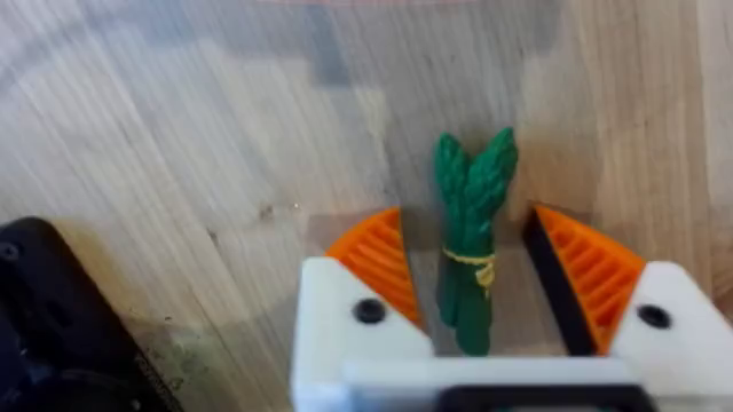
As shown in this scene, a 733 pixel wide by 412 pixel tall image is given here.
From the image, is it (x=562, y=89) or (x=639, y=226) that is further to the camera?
(x=639, y=226)

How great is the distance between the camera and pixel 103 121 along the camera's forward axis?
16.8 cm

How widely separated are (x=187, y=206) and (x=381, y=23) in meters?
0.113

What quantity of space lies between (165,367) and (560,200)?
0.211 m

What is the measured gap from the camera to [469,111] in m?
0.178

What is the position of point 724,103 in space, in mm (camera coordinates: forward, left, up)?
(186, -161, 48)

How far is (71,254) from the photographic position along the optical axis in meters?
0.185

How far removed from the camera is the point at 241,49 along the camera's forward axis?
0.534 ft

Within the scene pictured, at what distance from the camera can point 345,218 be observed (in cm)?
19.1

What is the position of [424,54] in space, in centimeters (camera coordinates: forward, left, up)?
(16.9, -2.5, 6.3)

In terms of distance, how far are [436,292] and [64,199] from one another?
6.81 inches

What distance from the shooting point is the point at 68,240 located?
0.604ft

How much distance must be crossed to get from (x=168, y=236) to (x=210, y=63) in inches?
3.07

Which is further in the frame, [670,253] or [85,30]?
[670,253]

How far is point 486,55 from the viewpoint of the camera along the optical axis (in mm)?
171

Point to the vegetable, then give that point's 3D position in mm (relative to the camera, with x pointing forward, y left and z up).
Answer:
(470, 247), at (178, -46, -16)

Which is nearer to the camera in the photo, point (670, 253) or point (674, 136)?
point (674, 136)

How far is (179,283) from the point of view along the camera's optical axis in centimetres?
19.6
